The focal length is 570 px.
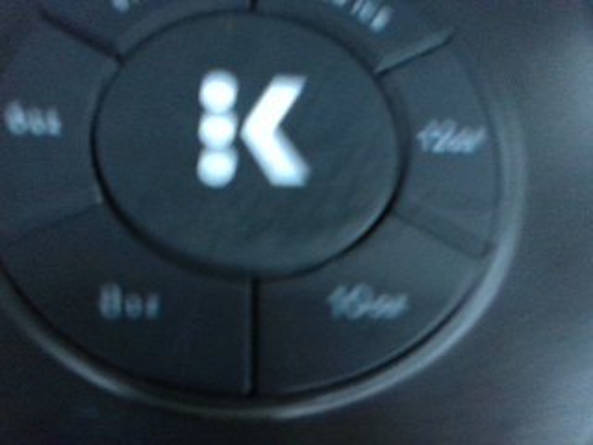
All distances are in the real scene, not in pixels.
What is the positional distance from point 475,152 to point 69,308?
0.054 metres

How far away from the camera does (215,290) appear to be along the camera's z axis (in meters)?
0.065

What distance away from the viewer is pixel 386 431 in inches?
2.48

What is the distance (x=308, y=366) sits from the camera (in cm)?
6.4

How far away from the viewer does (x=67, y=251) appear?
0.064 metres

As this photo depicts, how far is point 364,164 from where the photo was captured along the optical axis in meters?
0.073

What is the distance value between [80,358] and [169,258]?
0.014m

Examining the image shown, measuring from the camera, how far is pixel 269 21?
0.080 metres

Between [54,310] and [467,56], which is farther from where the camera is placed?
[467,56]

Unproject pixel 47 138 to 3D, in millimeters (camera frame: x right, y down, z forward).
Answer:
(-31, -10, 69)

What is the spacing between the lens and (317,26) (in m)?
0.080

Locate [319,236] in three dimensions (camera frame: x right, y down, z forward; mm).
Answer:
(2, 2, 69)

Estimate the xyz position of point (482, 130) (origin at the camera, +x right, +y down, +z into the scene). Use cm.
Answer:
(2.4, -1.3, 7.8)

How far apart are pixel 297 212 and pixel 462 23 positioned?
0.040 metres

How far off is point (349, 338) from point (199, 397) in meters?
0.018

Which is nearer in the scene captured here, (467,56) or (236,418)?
(236,418)

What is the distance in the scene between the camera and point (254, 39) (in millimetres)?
78

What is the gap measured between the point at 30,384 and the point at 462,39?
7.1 centimetres

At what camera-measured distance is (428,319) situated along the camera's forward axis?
68 mm
